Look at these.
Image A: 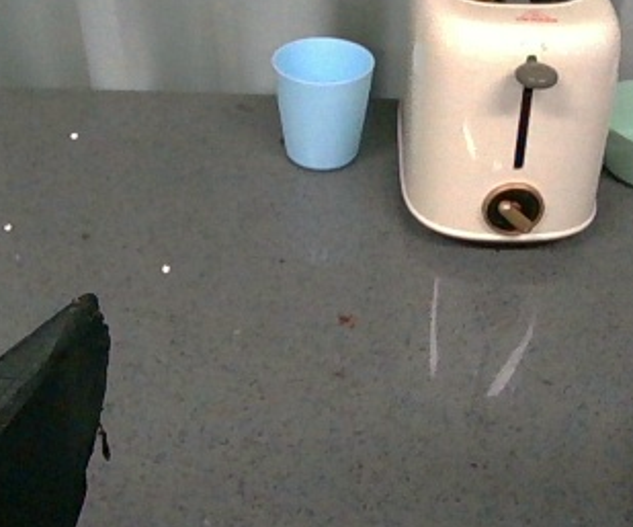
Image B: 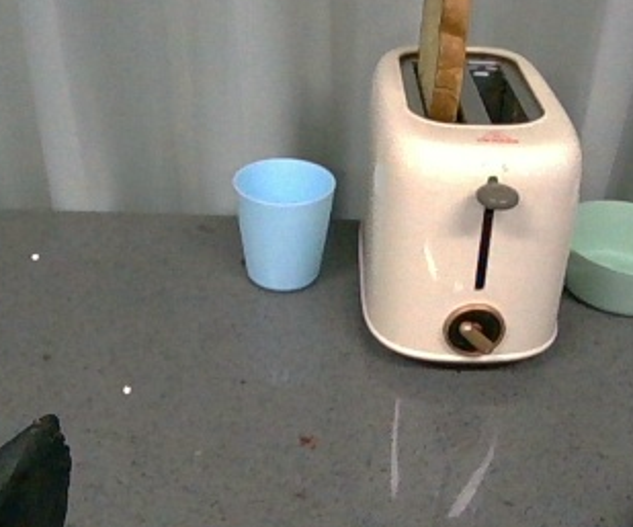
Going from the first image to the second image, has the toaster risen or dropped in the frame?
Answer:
dropped
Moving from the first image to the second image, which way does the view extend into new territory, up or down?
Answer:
up
